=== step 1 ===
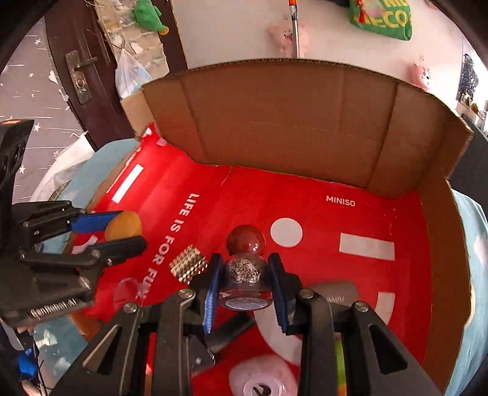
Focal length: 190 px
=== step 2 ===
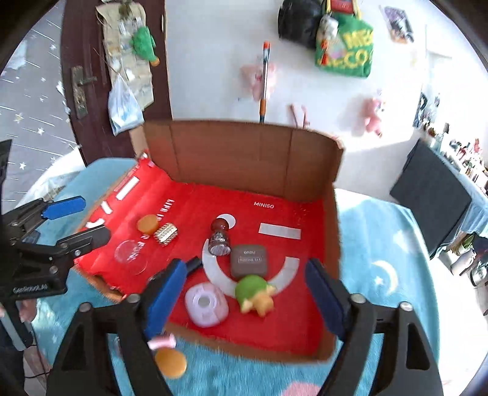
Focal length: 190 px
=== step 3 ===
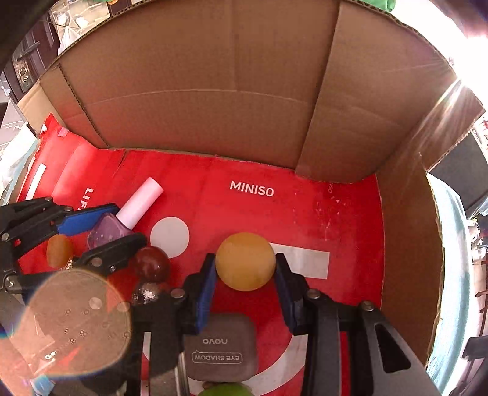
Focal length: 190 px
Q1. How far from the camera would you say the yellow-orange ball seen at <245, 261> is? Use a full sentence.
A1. Relative to the camera, the yellow-orange ball seen at <245, 261> sits at a depth of 4.4 inches.

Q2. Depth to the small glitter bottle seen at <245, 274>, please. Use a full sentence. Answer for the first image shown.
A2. Along the camera's viewing axis, the small glitter bottle seen at <245, 274> is 3.8 inches out.

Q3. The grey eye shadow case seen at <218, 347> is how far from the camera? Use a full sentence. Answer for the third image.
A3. The distance between the lens and the grey eye shadow case seen at <218, 347> is 3.5 inches.

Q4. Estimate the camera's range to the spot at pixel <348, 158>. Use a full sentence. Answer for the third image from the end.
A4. Looking through the camera, the spot at pixel <348, 158> is about 6.8 inches away.

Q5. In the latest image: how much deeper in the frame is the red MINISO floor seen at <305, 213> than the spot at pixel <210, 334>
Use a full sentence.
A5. The depth of the red MINISO floor seen at <305, 213> exceeds that of the spot at pixel <210, 334> by 2.0 inches.

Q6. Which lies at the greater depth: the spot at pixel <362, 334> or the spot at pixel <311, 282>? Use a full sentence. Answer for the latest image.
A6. Of the spot at pixel <362, 334> and the spot at pixel <311, 282>, the camera is farther from the spot at pixel <311, 282>.

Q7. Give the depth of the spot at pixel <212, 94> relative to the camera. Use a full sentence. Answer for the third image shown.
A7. The spot at pixel <212, 94> lies at roughly 4.0 inches from the camera.

